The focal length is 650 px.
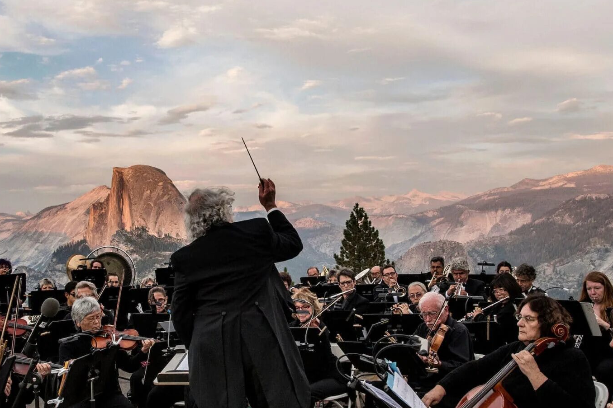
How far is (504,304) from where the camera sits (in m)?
6.99

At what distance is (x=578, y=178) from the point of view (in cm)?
2943

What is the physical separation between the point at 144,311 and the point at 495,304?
4.83m

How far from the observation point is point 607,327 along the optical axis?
5624mm

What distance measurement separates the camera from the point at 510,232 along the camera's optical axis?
2755cm

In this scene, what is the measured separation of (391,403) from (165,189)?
937 inches

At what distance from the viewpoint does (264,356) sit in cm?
327

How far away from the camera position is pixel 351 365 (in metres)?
4.75

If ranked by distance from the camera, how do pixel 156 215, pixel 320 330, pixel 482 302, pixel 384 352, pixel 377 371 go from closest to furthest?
1. pixel 377 371
2. pixel 384 352
3. pixel 320 330
4. pixel 482 302
5. pixel 156 215

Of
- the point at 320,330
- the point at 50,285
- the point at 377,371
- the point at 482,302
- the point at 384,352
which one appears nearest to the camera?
the point at 377,371

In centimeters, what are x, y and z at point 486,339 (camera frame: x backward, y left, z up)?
(-718, -199, -150)

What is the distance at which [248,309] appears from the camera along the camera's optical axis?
3.32 meters

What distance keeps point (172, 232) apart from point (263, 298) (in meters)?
21.8

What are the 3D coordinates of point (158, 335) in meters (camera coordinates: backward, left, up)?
(-6.98, 1.63, -1.45)

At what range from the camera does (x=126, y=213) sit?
25064 mm

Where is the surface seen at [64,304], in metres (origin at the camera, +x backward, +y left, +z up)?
(-8.75, 3.36, -1.40)

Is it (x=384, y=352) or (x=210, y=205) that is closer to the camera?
(x=210, y=205)

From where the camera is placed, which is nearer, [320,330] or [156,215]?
[320,330]

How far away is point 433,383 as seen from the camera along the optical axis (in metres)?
5.21

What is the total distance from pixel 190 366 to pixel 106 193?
2359cm

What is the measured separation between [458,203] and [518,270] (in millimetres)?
23350

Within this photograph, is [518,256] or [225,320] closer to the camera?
[225,320]

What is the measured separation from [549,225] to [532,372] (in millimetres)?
24495
